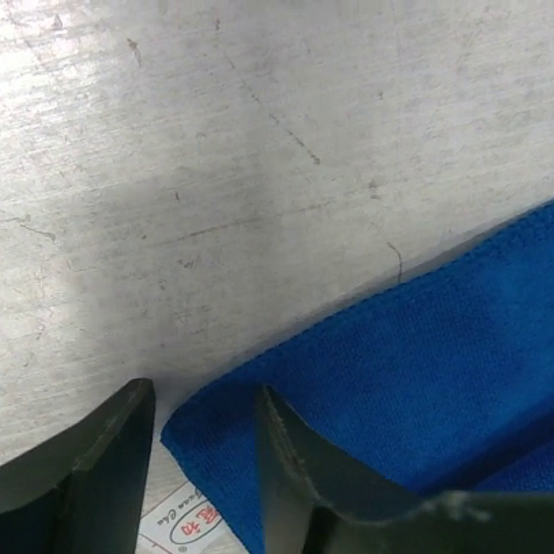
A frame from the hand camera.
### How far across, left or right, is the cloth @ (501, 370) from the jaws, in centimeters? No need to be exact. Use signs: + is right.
9

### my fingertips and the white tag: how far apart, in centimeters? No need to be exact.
6

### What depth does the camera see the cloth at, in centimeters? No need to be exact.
16

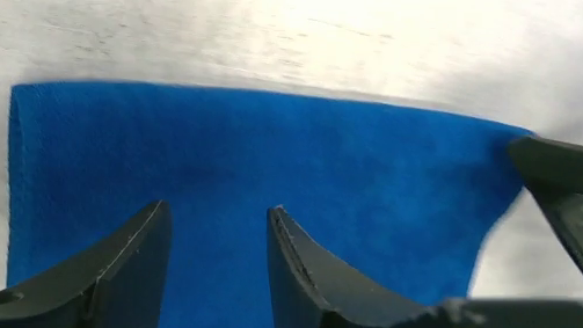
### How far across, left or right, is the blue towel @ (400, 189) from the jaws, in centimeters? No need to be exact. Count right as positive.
9

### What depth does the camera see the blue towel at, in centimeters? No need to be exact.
25

